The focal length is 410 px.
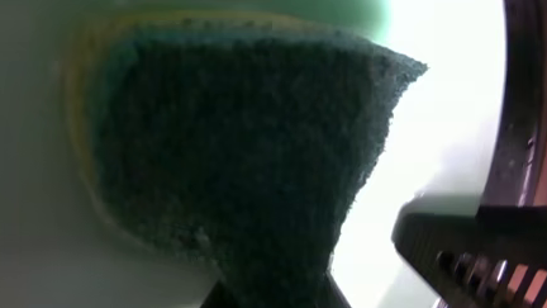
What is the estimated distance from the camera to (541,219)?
0.117 meters

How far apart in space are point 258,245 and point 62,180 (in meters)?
0.036

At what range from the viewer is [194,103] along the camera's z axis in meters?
0.074

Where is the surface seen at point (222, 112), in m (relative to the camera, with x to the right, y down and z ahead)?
(-0.009, -0.008, 0.074)

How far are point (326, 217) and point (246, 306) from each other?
0.071 ft

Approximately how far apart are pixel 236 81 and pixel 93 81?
24 mm

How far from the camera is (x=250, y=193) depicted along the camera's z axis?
7.6 cm

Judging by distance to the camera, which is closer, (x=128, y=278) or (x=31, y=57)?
(x=31, y=57)

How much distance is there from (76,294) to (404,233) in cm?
9.8

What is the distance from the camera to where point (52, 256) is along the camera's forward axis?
75mm

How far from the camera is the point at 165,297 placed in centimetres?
9.1

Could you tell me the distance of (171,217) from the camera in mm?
80

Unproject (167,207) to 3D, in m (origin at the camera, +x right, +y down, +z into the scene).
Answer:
(-0.020, 0.010, 0.079)

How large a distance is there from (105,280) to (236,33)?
0.179 ft

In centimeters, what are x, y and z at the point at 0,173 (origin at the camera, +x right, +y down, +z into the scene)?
(-4.3, 0.3, 6.5)

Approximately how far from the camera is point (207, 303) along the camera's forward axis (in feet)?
0.229

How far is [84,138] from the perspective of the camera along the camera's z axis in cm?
7.0

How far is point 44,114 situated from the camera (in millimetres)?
66

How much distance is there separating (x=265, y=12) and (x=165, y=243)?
5.1cm
